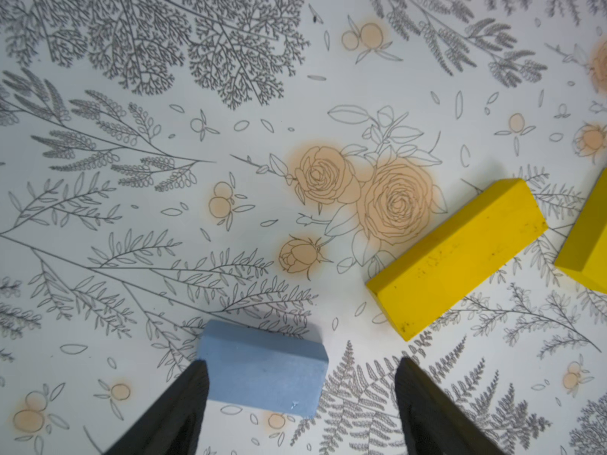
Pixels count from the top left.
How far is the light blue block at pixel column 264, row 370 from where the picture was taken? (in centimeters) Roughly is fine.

About 12 cm from the camera.

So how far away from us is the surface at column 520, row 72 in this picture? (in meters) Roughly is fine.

Maybe 0.14 m.

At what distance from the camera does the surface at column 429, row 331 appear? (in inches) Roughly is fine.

It's about 6 in away.

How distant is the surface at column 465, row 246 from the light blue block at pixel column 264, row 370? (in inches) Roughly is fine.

Roughly 4 in.

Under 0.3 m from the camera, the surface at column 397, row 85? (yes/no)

Yes

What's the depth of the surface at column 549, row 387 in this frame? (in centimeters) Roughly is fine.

It's about 16 cm away.

